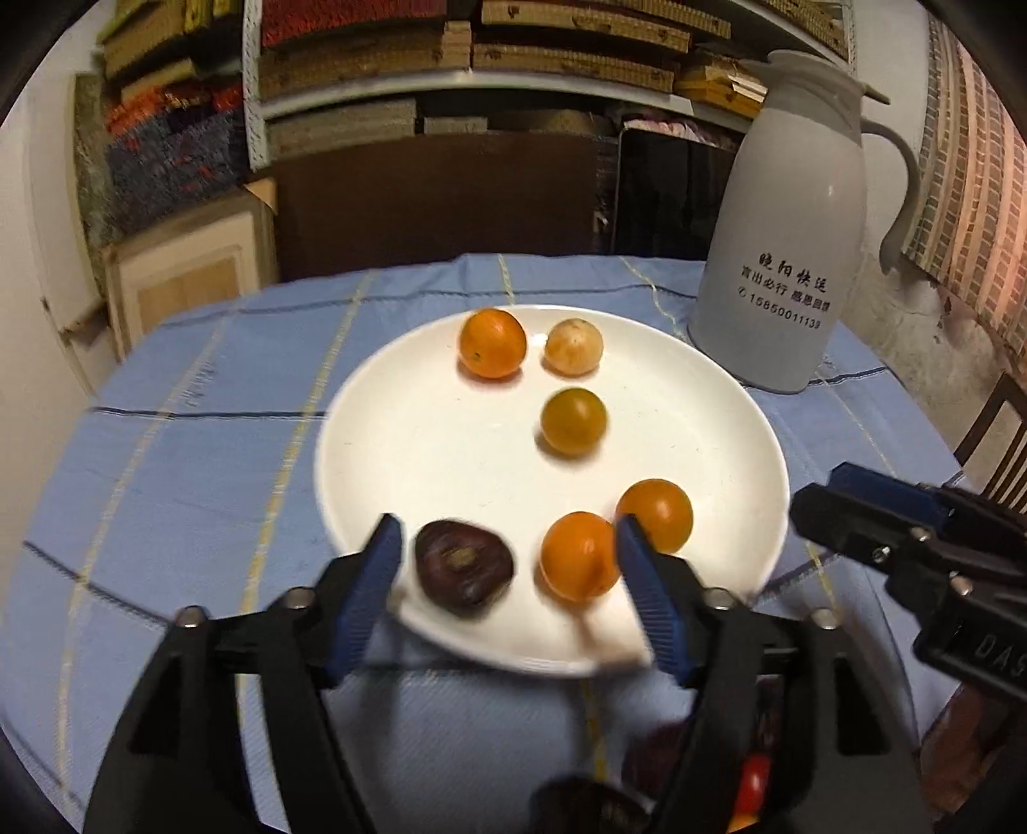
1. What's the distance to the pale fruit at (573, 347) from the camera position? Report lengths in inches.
10 inches from the camera.
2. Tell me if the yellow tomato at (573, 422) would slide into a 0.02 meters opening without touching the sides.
No
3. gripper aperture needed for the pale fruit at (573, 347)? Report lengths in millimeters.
40 millimeters or so.
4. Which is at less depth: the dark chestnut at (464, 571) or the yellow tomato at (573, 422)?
Closer: the dark chestnut
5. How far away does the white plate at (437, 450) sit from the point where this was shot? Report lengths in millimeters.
Around 226 millimeters.
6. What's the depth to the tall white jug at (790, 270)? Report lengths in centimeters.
That's 23 centimeters.
